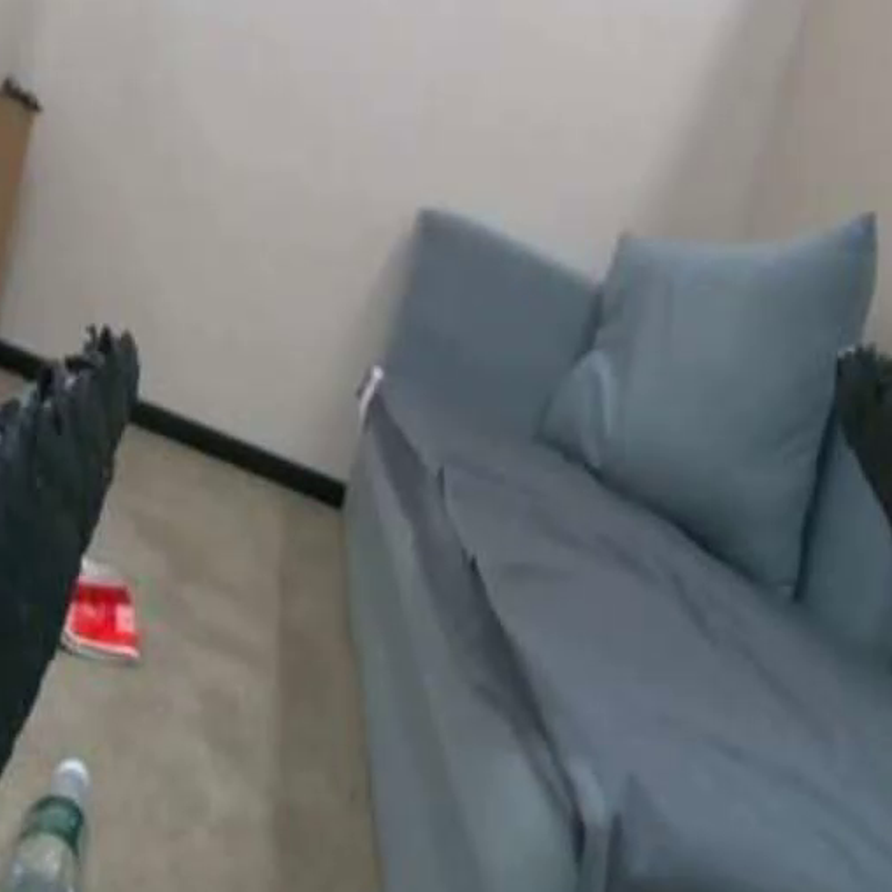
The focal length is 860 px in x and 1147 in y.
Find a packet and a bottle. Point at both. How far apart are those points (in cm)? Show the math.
Packet: pixel (100, 615), depth: about 110.9 cm
Bottle: pixel (46, 857), depth: about 68.2 cm
Difference in the image plane: about 12.6 cm
Depth difference = 110.9 - 68.2 = 42.7 cm
Total distance = sqrt(difference in the image plane^2 + depth difference^2) = sqrt(12.6^2 + 42.7^2) = 44.5 cm
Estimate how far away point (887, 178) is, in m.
1.608
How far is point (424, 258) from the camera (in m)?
1.868
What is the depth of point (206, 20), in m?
1.881
